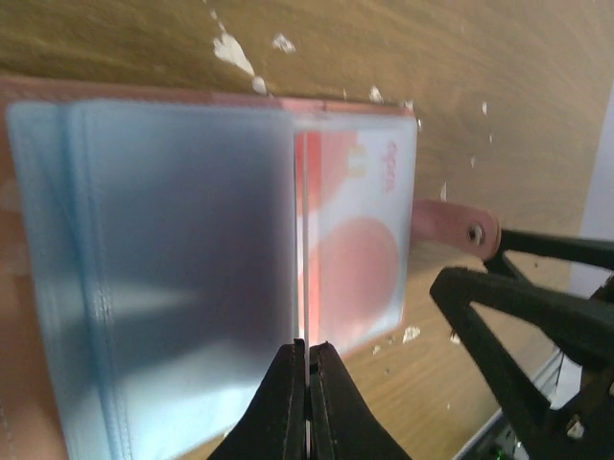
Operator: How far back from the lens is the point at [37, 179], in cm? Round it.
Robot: 7 centimetres.
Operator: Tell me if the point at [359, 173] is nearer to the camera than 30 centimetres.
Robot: Yes.
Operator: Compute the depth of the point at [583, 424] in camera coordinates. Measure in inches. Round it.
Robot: 5 inches.
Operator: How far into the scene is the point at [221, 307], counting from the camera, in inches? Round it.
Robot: 4 inches.
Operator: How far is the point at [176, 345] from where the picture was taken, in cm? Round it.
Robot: 10 centimetres.
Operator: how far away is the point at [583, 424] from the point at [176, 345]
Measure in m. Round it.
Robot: 0.13 metres.
